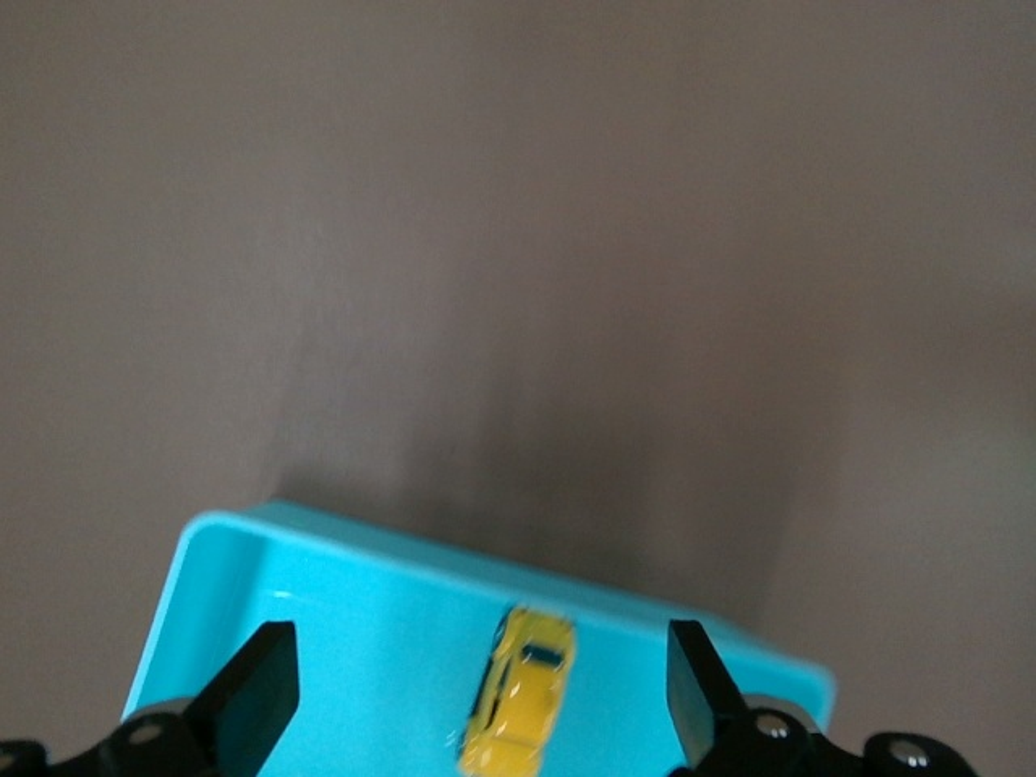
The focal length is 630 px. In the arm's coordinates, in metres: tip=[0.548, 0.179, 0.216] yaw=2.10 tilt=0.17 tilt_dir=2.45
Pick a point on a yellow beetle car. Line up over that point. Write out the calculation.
Yellow beetle car: pixel (520, 696)
Spot straight below the gripper: (451, 490)
Offset right in the picture: about 0.032 m
Offset up in the picture: about -0.101 m
Picture right, in the arm's axes = (cos(yaw), sin(yaw)) = (cos(2.10), sin(2.10)) = (-0.505, 0.863)
Picture up, in the arm's axes = (-sin(yaw), cos(yaw)) = (-0.863, -0.505)
Move = offset right * picture right + offset up * picture up = 0.032 * (-0.505, 0.863) + (-0.101) * (-0.863, -0.505) = (0.071, 0.079) m
New position = tip + move = (0.548, 0.179) + (0.071, 0.079) = (0.619, 0.258) m
Distance to move = sqrt(0.071^2 + 0.079^2) = 0.106 m
Lined up to begin with (within 0.02 m)? 0.106 >= 0.02, so no
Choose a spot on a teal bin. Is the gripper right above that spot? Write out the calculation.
Teal bin: pixel (394, 611)
Spot straight below the gripper: (451, 490)
Offset right in the picture: about -0.034 m
Offset up in the picture: about -0.068 m
Picture right, in the arm's axes = (cos(yaw), sin(yaw)) = (cos(2.10), sin(2.10)) = (-0.505, 0.863)
Picture up, in the arm's axes = (-sin(yaw), cos(yaw)) = (-0.863, -0.505)
Move = offset right * picture right + offset up * picture up = -0.034 * (-0.505, 0.863) + (-0.068) * (-0.863, -0.505) = (0.076, 0.005) m
New position = tip + move = (0.548, 0.179) + (0.076, 0.005) = (0.624, 0.184) m
Distance to move = sqrt(0.076^2 + 0.005^2) = 0.076 m
Lined up (within 0.02 m)? 0.076 >= 0.02, so no
